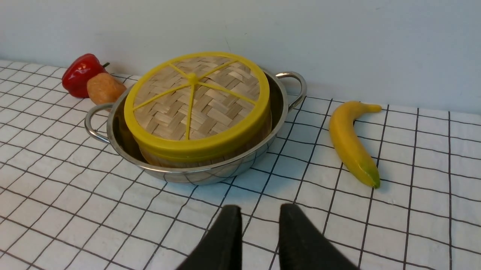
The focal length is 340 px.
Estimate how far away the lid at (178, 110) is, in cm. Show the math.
Actual size ≈ 21.5 cm
Edge pixels: (125, 122), (268, 91)
Apparent size = √((268 − 125)² + (122 − 91)²) = 146 px
Depth = focal length × actual size ÷ apparent size = 340 × 21.5 ÷ 146 = 50.1 cm
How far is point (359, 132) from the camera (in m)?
0.557
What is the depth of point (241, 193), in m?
0.489
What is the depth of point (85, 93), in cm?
69.5
